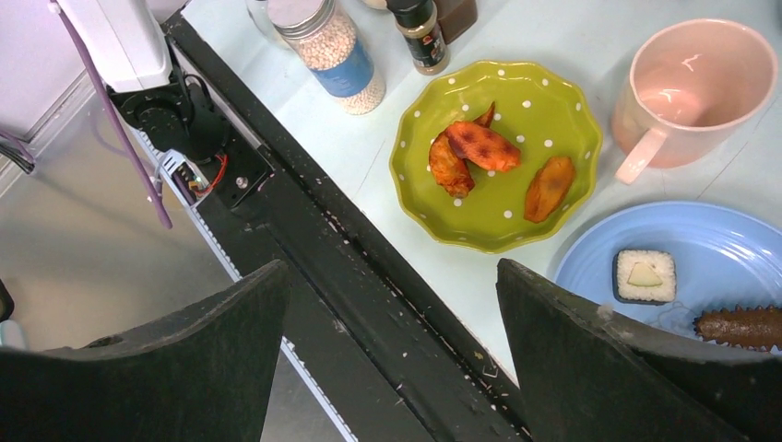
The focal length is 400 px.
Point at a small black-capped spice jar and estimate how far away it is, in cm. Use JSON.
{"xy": [424, 25], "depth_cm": 36.8}
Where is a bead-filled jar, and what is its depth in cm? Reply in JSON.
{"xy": [313, 23], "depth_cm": 32.3}
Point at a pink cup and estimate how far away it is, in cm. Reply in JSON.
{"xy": [702, 82], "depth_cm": 32.3}
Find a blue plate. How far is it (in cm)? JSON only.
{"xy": [723, 246], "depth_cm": 31.1}
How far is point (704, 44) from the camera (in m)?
0.30
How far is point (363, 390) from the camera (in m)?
0.38
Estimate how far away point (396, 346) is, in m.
0.38
